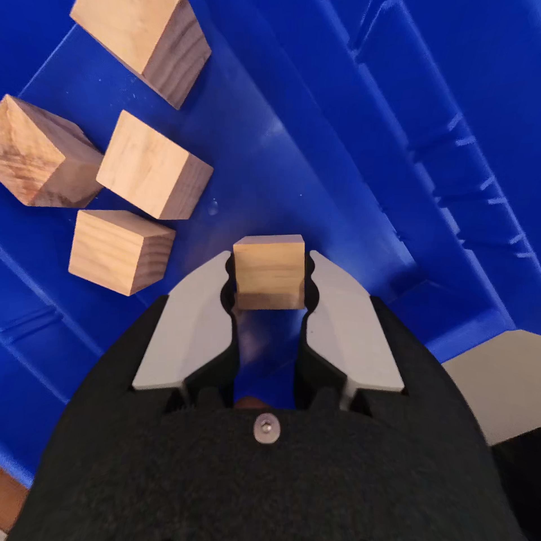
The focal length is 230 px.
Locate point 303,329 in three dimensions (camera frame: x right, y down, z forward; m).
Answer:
(0.011, 0.020, 0.077)

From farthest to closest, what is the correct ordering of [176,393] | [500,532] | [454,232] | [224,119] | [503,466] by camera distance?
[503,466] > [224,119] > [454,232] > [176,393] > [500,532]

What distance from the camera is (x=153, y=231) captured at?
0.14 metres

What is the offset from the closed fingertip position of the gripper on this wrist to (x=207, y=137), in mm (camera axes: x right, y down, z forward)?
(-40, -77, 5)

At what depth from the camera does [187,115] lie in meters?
0.14

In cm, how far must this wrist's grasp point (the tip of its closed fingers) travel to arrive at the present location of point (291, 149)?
7.0

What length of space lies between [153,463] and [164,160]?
0.12 metres

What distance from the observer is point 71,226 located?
0.17m

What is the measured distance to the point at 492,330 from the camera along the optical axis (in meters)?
0.12

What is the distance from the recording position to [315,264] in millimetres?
112

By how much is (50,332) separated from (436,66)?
20.0 cm

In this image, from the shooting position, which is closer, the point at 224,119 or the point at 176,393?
the point at 176,393

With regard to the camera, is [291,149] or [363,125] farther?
[291,149]

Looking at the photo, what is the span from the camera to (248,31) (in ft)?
0.43

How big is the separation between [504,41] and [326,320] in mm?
83

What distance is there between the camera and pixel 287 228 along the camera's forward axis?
15.8cm

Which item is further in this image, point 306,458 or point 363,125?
point 363,125

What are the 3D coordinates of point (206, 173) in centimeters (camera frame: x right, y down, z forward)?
(-4.1, -6.1, 14.4)

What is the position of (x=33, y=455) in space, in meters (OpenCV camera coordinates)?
(-0.099, 0.078, 0.095)

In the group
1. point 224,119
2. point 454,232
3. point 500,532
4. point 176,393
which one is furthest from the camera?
point 224,119

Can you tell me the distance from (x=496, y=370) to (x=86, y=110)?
34.7 cm

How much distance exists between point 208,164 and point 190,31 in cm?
6.2

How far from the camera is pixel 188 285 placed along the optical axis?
0.10 m

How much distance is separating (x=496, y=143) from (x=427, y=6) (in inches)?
1.64

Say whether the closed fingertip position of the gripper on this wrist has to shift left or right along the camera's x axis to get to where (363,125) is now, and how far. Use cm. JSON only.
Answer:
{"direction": "right", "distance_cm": 4.7}

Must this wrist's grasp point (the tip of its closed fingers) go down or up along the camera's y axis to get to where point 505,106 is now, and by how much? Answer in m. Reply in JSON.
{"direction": "up", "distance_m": 0.034}

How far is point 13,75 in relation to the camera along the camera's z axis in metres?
0.14
